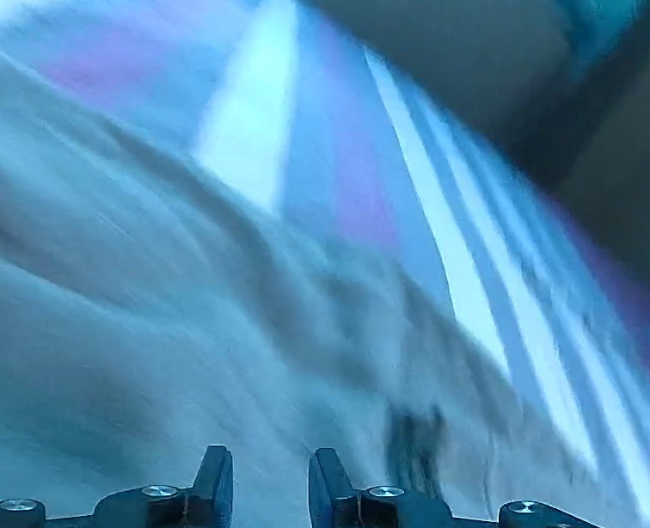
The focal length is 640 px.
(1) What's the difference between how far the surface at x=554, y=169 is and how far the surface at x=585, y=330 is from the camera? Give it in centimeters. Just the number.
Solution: 150.7
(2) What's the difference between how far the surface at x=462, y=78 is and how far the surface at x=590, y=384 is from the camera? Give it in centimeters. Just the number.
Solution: 149.9
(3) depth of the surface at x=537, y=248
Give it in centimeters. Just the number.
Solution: 70.4
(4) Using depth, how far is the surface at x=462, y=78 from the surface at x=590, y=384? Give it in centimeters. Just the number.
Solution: 166.7
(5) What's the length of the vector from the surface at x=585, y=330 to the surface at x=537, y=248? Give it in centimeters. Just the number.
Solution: 14.3
